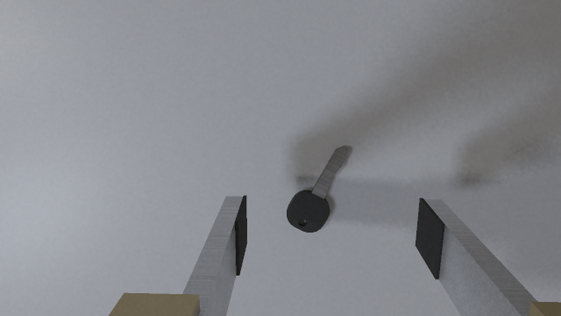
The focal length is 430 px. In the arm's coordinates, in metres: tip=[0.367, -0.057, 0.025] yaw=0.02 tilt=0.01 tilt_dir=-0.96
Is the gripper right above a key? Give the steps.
Key: at (315, 198)
Where the gripper would land: (325, 193)
Error right in the image ≈ -0.005 m
Error up in the image ≈ -0.001 m
Image right, in the arm's axes = (cos(yaw), sin(yaw)) = (cos(0.02), sin(0.02)) = (1.000, 0.020)
Image up, in the arm's axes = (-sin(yaw), cos(yaw)) = (-0.020, 1.000)
Move = error right × image right + error up × image up = -0.005 × (1.000, 0.020) + (-0.001) × (-0.020, 1.000) = (-0.005, -0.001) m
New position = tip + move = (0.367, -0.057) + (-0.005, -0.001) = (0.362, -0.058) m
Distance to move = √((-0.005)² + (-0.001)²) = 0.005 m
Lined up (within 0.02 m)? 0.005 < 0.02, so yes
